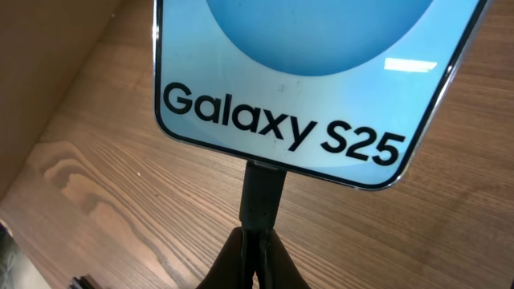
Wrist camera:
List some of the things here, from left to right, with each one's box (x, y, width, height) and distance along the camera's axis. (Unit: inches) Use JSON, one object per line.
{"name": "brown cardboard box", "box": [0, 0, 120, 197], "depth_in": 24.9}
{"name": "black plastic part", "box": [239, 161, 48, 69], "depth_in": 3.1}

